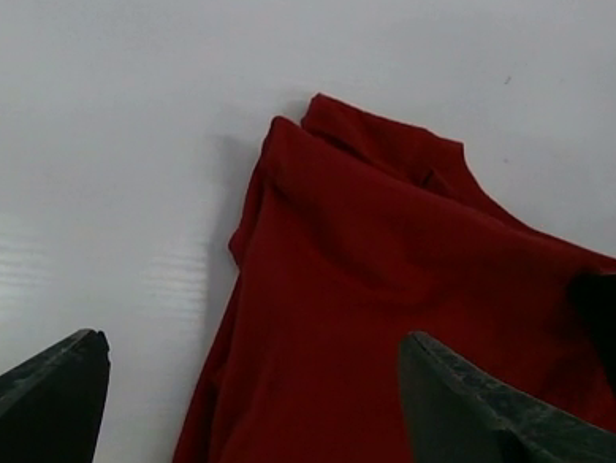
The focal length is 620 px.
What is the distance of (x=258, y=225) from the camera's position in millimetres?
296

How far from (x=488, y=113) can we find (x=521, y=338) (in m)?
0.135

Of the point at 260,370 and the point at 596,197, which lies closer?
the point at 260,370

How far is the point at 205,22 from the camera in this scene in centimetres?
31.1

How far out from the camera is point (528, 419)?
0.088 meters

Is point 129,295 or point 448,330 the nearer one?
point 129,295

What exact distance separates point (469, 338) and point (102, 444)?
195mm

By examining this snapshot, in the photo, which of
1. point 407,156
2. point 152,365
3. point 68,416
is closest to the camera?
point 68,416

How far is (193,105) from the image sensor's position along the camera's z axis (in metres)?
0.302

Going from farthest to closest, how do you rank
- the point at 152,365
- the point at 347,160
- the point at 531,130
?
the point at 531,130
the point at 347,160
the point at 152,365

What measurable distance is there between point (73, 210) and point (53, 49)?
0.073 m

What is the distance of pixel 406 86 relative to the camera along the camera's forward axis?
0.357 meters

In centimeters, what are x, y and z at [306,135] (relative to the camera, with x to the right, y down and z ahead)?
(-0.1, -4.5, 30.0)

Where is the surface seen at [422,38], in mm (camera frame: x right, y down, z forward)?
(65, -110, 366)

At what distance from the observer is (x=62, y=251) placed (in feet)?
0.877

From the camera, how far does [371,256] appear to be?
314 millimetres

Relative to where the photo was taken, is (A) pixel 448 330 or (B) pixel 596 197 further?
(B) pixel 596 197

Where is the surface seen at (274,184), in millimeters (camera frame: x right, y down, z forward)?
(-16, -22, 299)

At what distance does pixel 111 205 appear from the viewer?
10.99 inches

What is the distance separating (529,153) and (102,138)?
0.254 metres

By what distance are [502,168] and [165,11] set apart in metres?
0.212

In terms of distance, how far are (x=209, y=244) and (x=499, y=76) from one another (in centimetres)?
21.2

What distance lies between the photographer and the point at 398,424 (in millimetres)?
313
